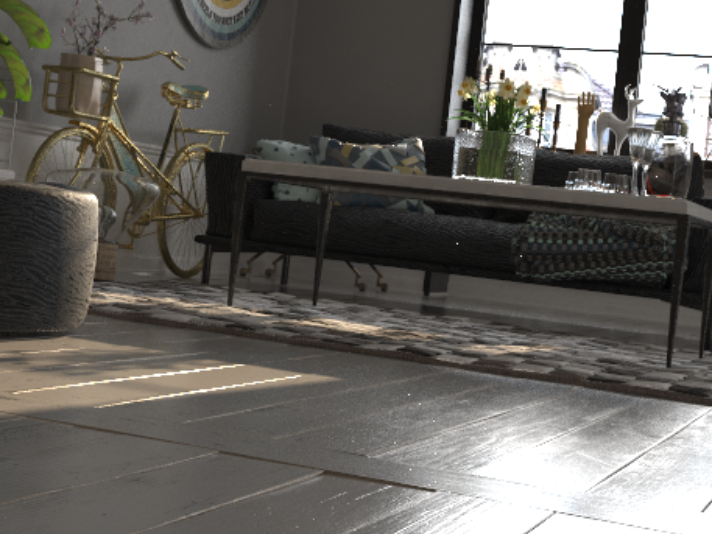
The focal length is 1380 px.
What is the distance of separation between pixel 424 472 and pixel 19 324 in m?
1.40

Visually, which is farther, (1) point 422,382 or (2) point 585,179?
(2) point 585,179

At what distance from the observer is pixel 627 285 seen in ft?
17.3

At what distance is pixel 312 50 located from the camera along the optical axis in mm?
7609

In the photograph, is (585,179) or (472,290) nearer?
(585,179)

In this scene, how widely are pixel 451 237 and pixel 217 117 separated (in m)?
1.91

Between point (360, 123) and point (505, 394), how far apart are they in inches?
182

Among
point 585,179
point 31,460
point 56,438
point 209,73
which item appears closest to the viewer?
point 31,460

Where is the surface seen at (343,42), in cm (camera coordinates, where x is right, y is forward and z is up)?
(-7, 754, 124)

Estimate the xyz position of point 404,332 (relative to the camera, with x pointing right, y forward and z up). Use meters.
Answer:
(0.15, 4.16, -0.20)

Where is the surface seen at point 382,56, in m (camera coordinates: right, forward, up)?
(0.14, 7.46, 1.15)

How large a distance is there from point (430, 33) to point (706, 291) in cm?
316

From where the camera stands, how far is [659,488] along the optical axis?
200cm

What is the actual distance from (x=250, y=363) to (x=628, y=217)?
1905mm

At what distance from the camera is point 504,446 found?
89.0 inches

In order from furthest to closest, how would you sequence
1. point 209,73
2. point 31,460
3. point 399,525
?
point 209,73
point 31,460
point 399,525

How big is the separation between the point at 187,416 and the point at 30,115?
140 inches

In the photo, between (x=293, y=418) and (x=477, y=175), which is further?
(x=477, y=175)

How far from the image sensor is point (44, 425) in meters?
1.98

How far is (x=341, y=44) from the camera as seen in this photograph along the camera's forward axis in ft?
24.8

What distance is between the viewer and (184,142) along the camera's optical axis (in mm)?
6251

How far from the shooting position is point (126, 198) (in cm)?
516

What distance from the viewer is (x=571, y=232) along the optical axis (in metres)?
5.37
